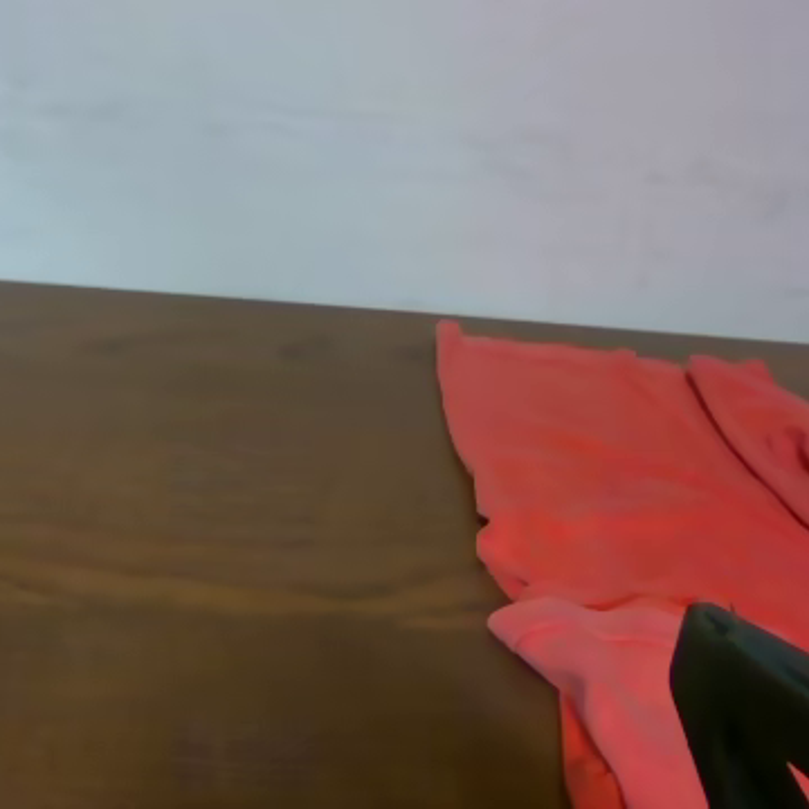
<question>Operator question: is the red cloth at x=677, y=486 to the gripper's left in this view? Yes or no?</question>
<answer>No.</answer>
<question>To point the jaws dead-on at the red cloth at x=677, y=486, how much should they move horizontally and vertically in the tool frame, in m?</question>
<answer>Shift 0.208 meters right and 0.145 meters down.</answer>
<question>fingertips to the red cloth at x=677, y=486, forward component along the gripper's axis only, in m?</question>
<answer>Around 0.286 meters forward.</answer>
